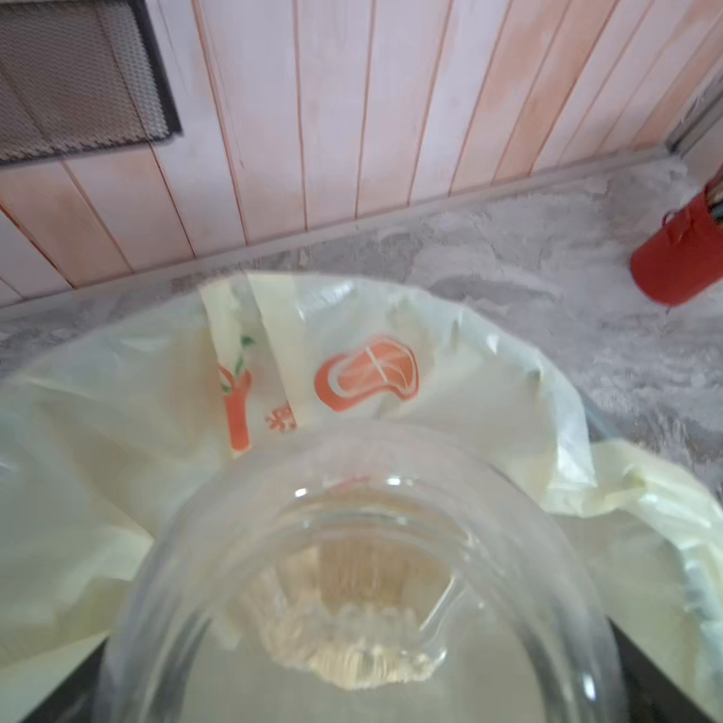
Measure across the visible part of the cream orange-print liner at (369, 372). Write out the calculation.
Physical size ≈ 4.5 cm
Edge pixels: (314, 381), (416, 365)
Size in pixels = √((416 − 314)² + (381 − 365)²) = 103 px
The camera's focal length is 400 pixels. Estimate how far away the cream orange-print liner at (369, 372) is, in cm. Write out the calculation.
Depth = focal length × physical size ÷ size in pixels = 400 × 4.5 ÷ 103 = 17.5 cm
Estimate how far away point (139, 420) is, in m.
0.15
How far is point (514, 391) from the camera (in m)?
0.16
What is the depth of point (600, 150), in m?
0.60
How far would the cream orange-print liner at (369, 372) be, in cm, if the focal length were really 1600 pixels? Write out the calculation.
Depth = focal length × physical size ÷ size in pixels = 1600 × 4.5 ÷ 103 = 69.9 cm
